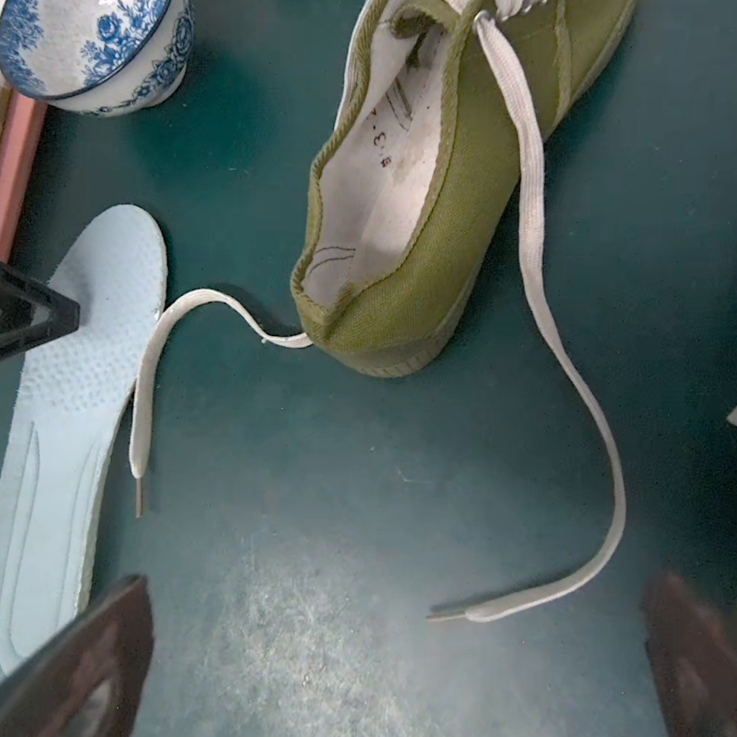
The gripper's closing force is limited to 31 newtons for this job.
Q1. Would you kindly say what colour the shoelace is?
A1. The shoelace is white.

Q2. tcp to the olive shoe at column 457, row 140 along the approach axis, how far
A2. About 14.7cm

Q3. Does the olive shoe at column 457, row 140 lie left or right of the jaws?
A3. Right

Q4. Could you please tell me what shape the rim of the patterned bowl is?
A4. Round, like a circle

Q5. Should the arm shift up or down, in the image from its camera, to be aimed at the olive shoe at column 457, row 140?
A5. Up

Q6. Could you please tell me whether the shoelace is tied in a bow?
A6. No, its ends are loose

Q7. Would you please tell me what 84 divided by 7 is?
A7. 12

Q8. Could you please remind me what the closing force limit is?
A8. 31 newtons

